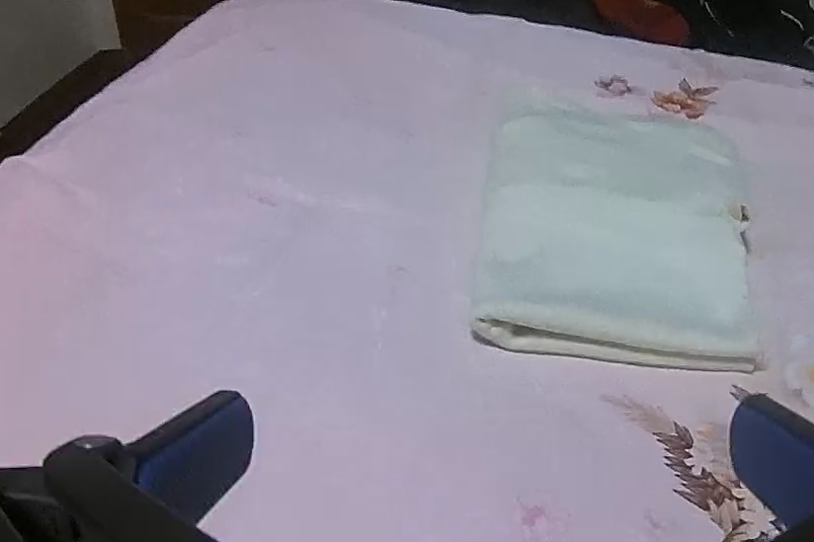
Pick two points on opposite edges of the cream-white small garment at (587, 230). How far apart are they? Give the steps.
Real span ≈ 19.9 cm
Opposite edges: (484, 219), (746, 249)
Span in the image = √((746 - 484)² + (249 - 219)²) = 264 px
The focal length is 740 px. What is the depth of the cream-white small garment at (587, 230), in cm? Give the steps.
Distance = focal length × real span / span in the image = 740 × 19.9 / 264 = 55.8 cm
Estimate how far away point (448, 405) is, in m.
0.43
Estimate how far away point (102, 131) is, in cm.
63.8
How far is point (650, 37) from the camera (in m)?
1.42
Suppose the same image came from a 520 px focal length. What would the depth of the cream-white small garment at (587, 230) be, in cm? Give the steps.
Distance = focal length × real span / span in the image = 520 × 19.9 / 264 = 39.2 cm
